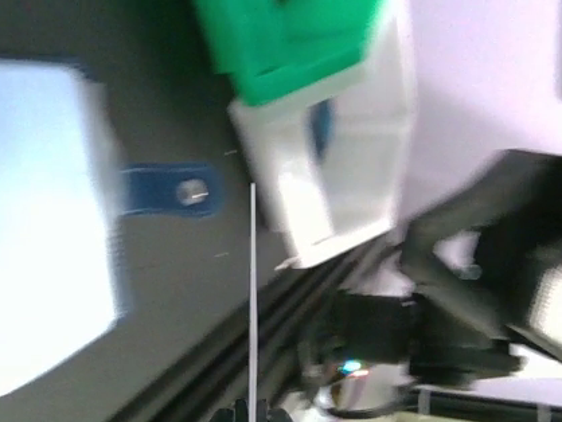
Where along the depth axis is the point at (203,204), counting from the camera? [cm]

About 20.4 cm

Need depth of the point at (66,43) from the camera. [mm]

About 192 mm

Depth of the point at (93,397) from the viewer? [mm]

About 203 mm

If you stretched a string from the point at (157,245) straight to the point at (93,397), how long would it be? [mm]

About 74 mm

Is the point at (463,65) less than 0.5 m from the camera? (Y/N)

N

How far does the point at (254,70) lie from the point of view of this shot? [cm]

About 26.0 cm

